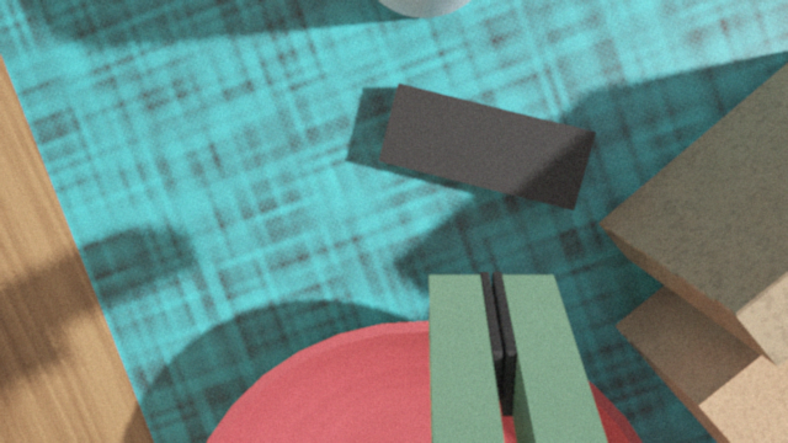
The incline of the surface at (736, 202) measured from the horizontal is 79 deg.
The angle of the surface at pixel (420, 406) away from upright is 88 deg.
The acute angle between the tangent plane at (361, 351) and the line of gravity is 33 deg.
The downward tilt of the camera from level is 84 deg.
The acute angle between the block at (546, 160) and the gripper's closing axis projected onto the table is 14 deg.
